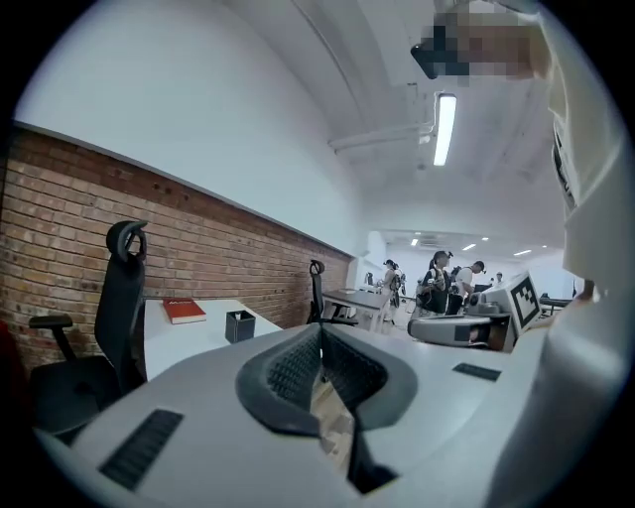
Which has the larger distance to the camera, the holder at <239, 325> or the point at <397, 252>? That's the point at <397, 252>.
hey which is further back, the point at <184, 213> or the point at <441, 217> The farther one is the point at <441, 217>.
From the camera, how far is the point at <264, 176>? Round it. 1.0 m.
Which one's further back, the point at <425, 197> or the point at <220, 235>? The point at <425, 197>, by depth.
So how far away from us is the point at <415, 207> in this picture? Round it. Roughly 2.7 m from the viewpoint.
